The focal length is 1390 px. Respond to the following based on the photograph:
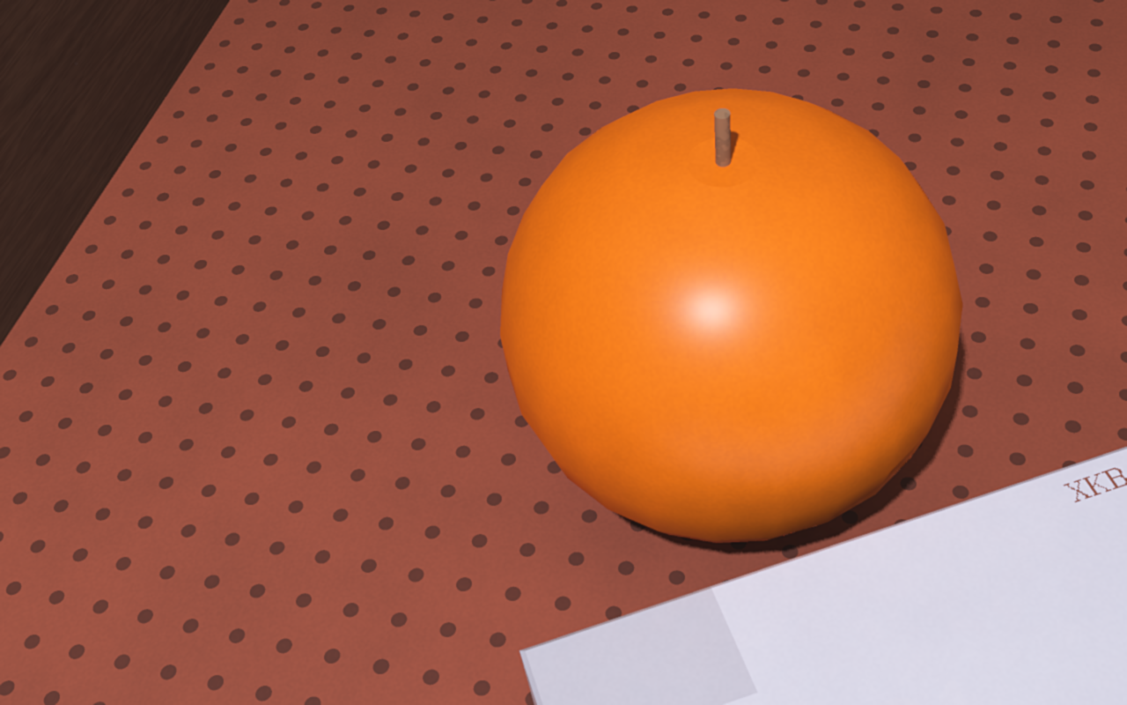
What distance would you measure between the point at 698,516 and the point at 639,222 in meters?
0.050

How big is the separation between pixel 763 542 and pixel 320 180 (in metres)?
0.150

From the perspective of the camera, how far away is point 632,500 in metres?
0.235

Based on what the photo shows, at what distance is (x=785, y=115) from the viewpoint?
0.233m

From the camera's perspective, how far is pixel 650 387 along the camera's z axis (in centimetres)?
21.8

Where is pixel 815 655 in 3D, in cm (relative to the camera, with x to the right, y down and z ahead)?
(3.8, 4.6, 21.0)

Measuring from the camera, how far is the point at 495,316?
1.019 ft

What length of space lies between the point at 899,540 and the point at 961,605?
0.014 metres

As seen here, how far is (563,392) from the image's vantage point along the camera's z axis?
0.229 m

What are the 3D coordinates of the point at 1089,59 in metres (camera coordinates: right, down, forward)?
(0.131, -0.073, 0.344)

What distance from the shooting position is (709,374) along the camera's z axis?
0.704 feet

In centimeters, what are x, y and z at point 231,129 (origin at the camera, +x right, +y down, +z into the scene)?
(-8.7, -5.8, 36.1)

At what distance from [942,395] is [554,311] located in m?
0.069

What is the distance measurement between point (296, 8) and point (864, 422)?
0.237 meters

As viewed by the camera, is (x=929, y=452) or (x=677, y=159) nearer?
(x=677, y=159)

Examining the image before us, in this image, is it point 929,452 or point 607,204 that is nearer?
point 607,204

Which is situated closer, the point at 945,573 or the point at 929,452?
the point at 945,573

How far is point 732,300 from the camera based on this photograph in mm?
214

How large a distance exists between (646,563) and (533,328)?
6.0 centimetres

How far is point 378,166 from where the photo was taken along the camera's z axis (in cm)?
34.6

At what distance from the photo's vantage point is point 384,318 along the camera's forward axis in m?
0.314
